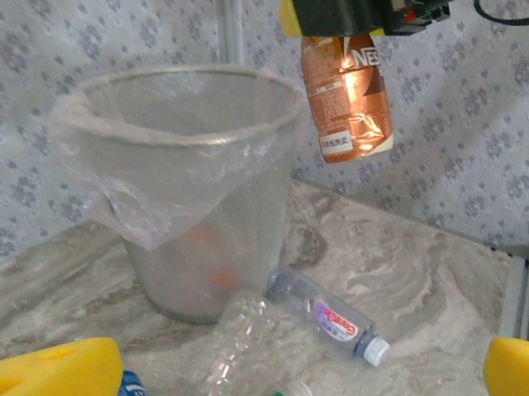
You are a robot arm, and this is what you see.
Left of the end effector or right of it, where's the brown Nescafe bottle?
right
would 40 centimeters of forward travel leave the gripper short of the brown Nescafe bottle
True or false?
false
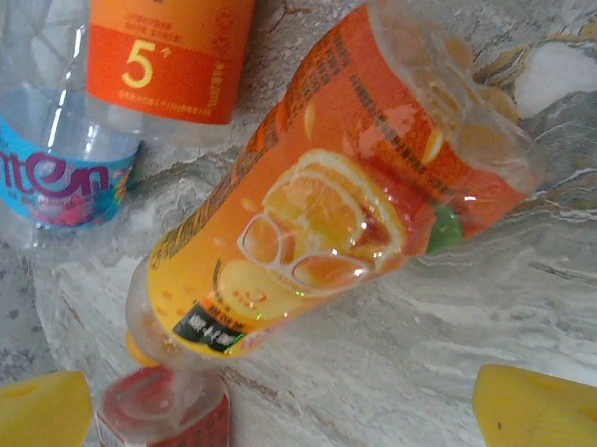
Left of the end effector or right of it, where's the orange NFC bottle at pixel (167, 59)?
left
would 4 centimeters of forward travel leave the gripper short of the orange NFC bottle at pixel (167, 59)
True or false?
true
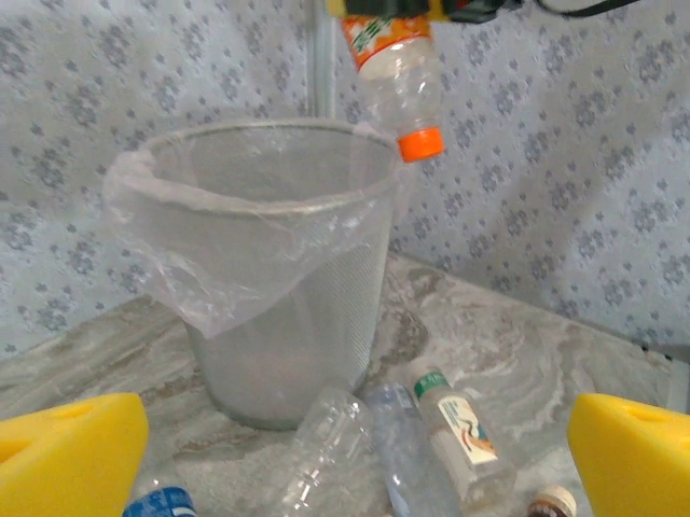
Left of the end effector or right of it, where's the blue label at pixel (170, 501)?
left
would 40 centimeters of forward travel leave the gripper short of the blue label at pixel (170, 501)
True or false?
false
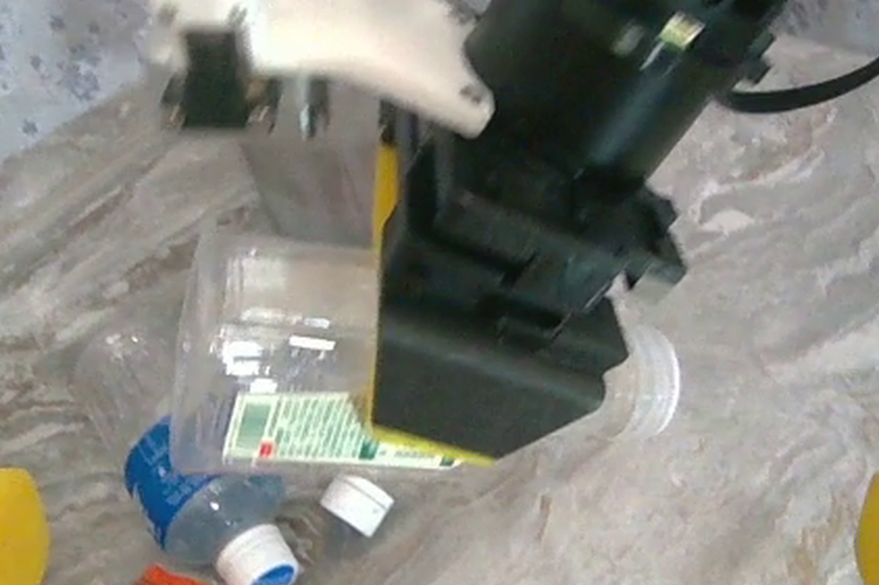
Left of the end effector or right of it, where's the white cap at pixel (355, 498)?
left
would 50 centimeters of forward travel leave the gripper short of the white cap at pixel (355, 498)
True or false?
false
